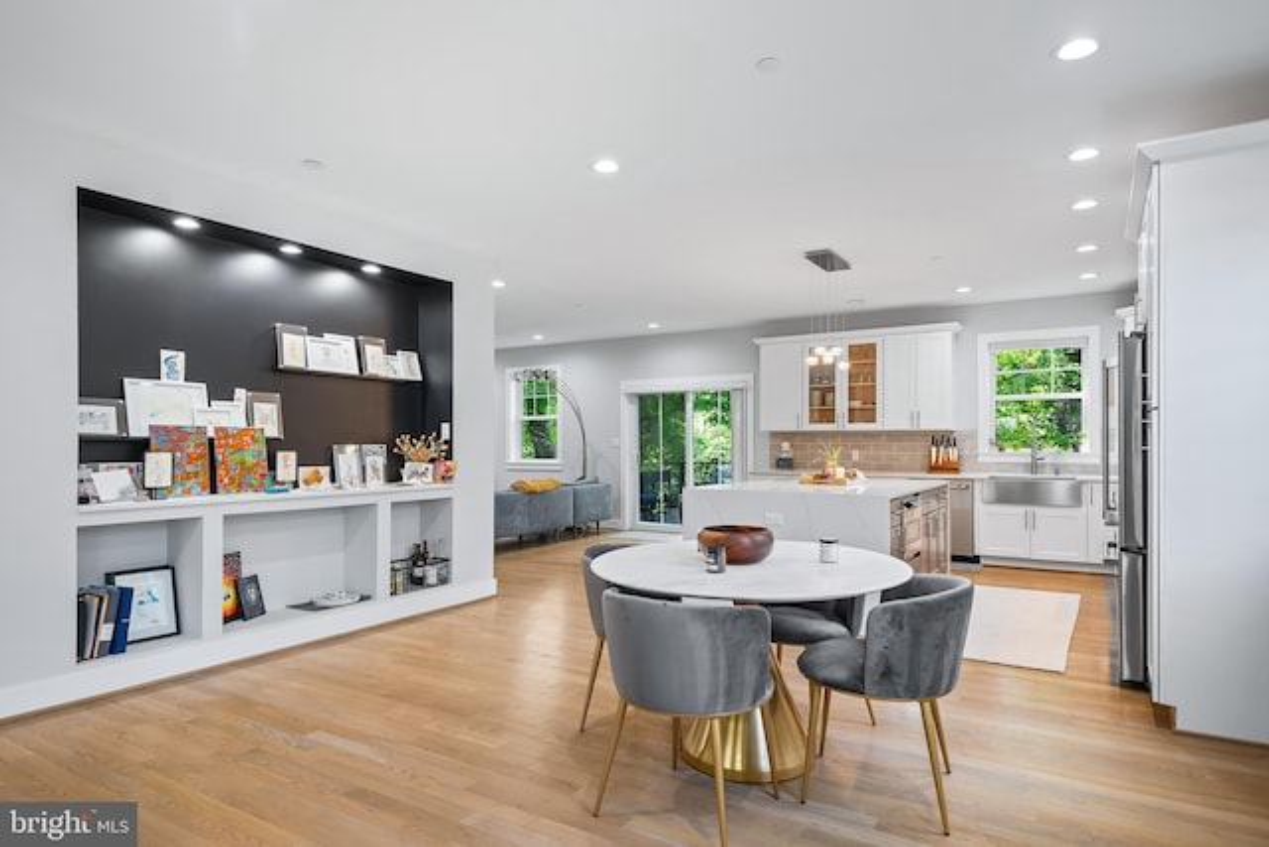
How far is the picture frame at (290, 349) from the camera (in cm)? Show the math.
Edges: (291, 324), (291, 370)
True size ~ 28.5 cm
Size in the image = 370 - 324 = 46 px
Focal length ~ 760 px
Distance from the camera = focal length * true size / size in the image = 760 * 28.5 / 46 = 470.9 cm
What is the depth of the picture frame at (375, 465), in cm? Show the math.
Edges: (373, 443), (375, 487)
True size ~ 29.6 cm
Size in the image = sqrt((375 - 373)**2 + (487 - 443)**2) = 44 px
Distance from the camera = focal length * true size / size in the image = 760 * 29.6 / 44 = 511.3 cm
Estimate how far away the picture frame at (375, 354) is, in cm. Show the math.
Edges: (370, 336), (375, 377)
True size ~ 27.7 cm
Size in the image = sqrt((375 - 370)**2 + (377 - 336)**2) = 41 px
Distance from the camera = focal length * true size / size in the image = 760 * 27.7 / 41 = 513.5 cm
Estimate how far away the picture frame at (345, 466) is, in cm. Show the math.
Edges: (345, 443), (349, 488)
True size ~ 29.7 cm
Size in the image = sqrt((349 - 345)**2 + (488 - 443)**2) = 45 px
Distance from the camera = focal length * true size / size in the image = 760 * 29.7 / 45 = 501.6 cm
